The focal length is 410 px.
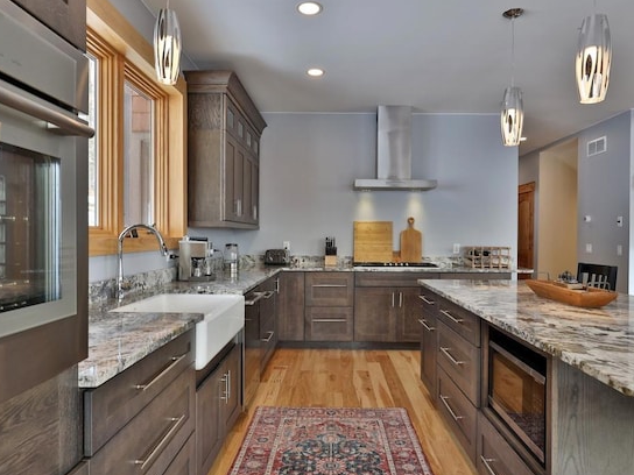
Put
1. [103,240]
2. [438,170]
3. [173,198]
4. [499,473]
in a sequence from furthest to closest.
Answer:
1. [438,170]
2. [173,198]
3. [103,240]
4. [499,473]

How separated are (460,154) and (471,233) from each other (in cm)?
96

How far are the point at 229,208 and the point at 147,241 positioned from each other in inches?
37.8

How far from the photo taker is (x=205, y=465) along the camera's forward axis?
1.90 m

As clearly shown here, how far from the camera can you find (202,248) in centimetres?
307

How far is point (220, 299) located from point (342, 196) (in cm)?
284

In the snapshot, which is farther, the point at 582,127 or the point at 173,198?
the point at 582,127

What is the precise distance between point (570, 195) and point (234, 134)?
584 cm

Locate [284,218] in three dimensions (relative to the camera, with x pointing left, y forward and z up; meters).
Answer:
(0.38, 4.95, 0.23)

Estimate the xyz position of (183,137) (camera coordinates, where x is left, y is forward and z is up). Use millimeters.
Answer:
(1030, 3204, 770)

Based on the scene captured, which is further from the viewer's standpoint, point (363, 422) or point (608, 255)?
point (608, 255)

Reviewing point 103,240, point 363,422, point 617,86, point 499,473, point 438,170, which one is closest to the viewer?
point 499,473

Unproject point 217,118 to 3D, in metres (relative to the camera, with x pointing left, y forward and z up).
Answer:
(0.81, 3.38, 0.97)

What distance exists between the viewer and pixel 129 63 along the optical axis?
253 centimetres

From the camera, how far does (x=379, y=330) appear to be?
442 centimetres

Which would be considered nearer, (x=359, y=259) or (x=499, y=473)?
(x=499, y=473)

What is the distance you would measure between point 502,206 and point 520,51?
2144 millimetres

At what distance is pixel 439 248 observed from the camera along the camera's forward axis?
16.2 ft

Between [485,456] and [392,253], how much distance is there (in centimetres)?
312

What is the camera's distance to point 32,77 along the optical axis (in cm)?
71

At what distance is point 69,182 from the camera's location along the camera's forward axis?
2.66ft

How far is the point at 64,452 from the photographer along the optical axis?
91cm

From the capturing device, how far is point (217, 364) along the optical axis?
2061 millimetres
